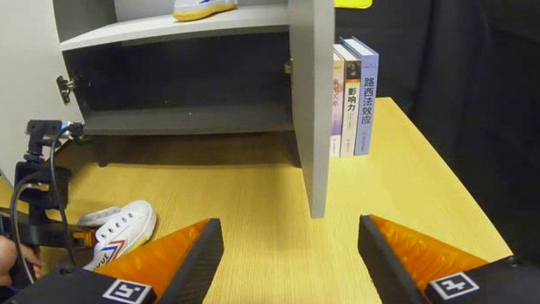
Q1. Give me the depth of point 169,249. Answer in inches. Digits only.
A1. 4.7

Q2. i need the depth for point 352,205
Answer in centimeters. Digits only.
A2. 48.1

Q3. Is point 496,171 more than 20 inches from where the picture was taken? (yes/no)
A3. Yes

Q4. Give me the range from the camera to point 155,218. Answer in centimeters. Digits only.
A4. 45.3

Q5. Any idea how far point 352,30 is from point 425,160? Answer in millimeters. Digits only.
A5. 542

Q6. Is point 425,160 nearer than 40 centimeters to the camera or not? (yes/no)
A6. No

